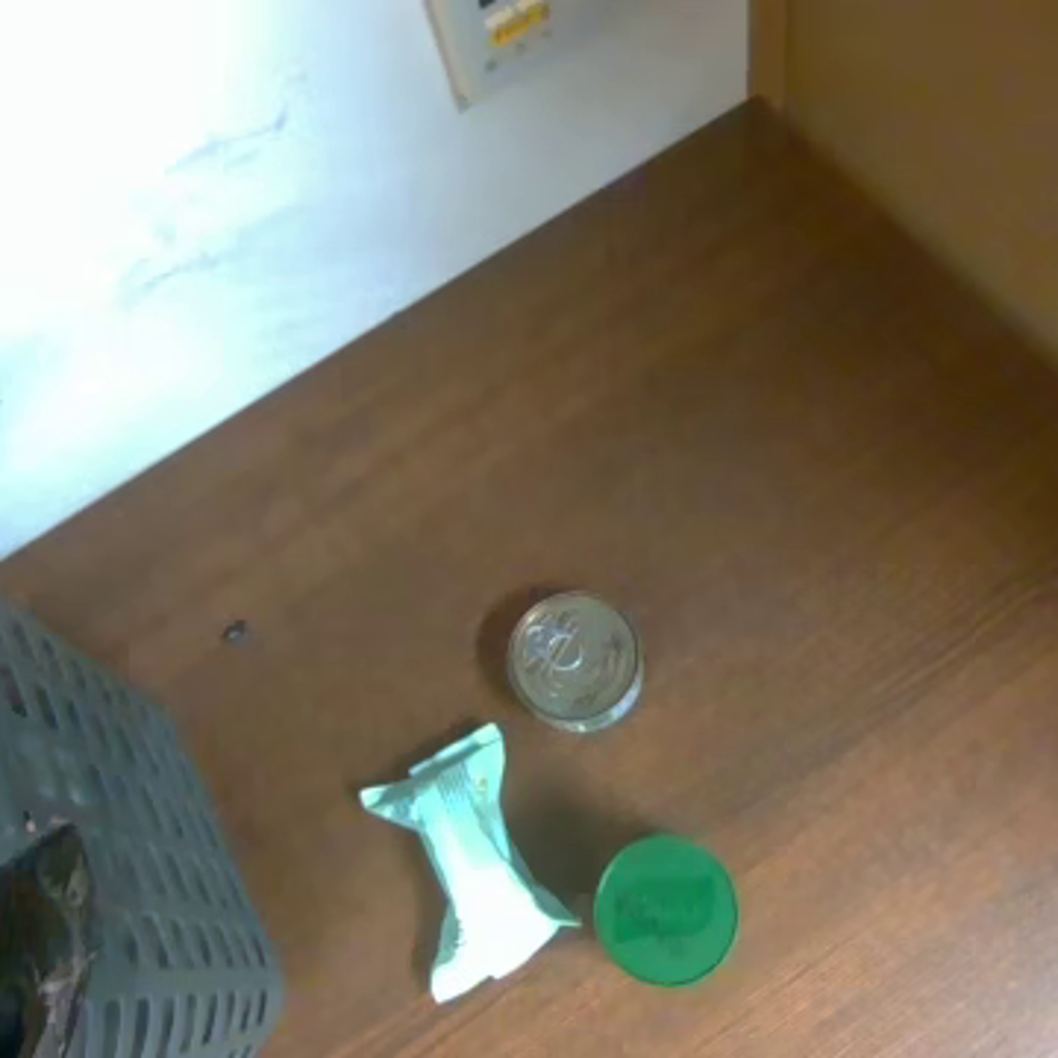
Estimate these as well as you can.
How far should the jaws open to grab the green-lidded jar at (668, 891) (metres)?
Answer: 0.064 m
